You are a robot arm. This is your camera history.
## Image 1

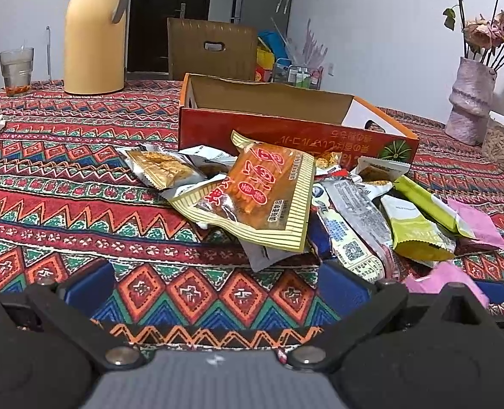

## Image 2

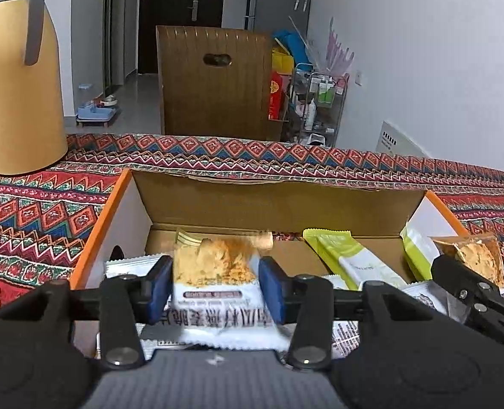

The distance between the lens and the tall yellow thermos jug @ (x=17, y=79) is 0.298 m.
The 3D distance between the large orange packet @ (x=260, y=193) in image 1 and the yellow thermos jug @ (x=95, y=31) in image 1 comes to 0.529 m.
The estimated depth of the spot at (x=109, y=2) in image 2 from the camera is 2.759 m.
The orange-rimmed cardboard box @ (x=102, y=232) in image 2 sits 0.206 m from the camera.
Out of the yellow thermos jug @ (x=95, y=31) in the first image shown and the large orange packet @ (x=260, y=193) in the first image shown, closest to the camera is the large orange packet.
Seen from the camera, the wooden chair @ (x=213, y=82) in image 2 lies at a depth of 0.969 m.
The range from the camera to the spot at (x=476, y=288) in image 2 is 0.133 m.
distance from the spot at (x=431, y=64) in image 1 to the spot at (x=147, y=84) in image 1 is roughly 1.080 m
